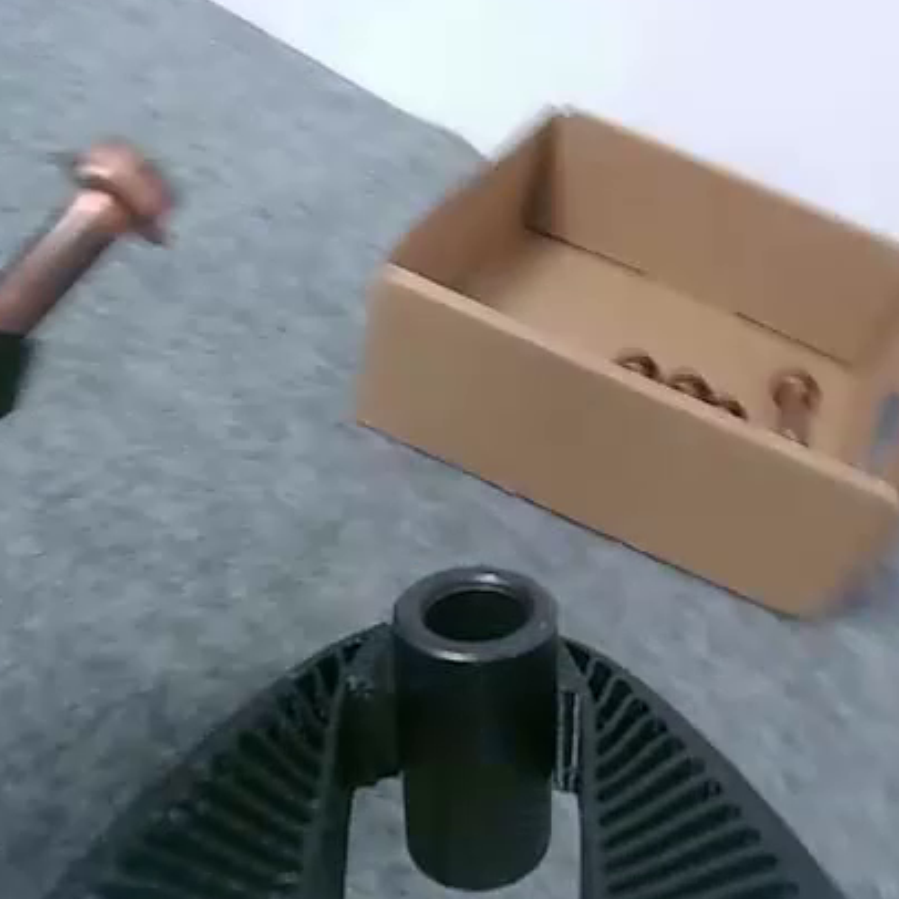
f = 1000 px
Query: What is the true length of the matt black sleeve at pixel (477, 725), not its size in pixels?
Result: Approx. 0.043 metres
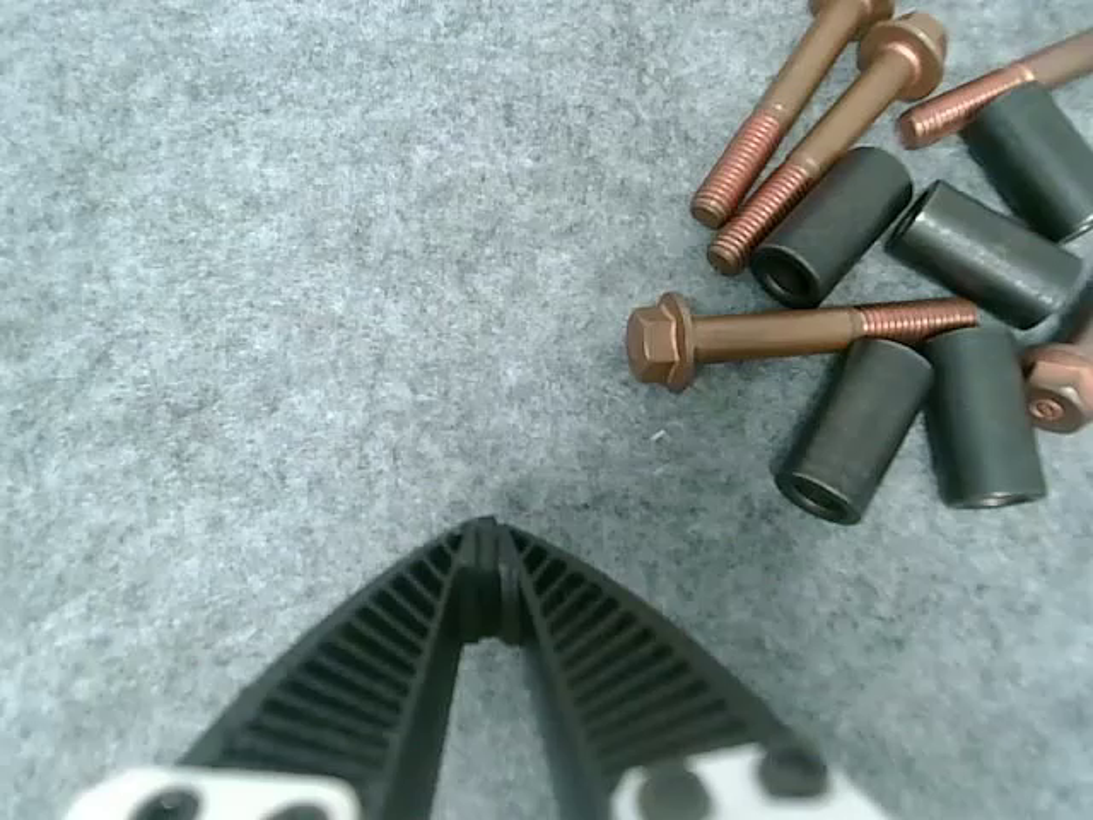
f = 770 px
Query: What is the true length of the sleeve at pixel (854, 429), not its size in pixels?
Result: Approx. 0.037 metres
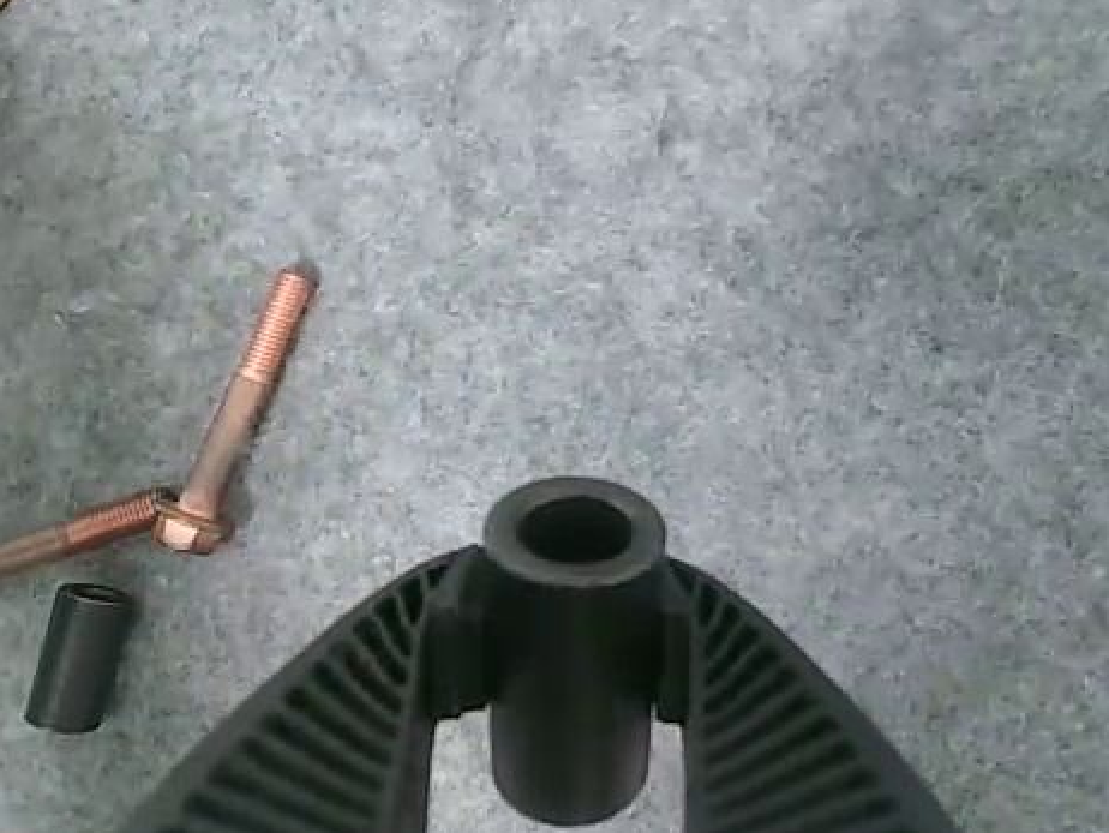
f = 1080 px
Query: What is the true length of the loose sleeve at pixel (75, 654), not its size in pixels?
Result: Approx. 0.038 metres
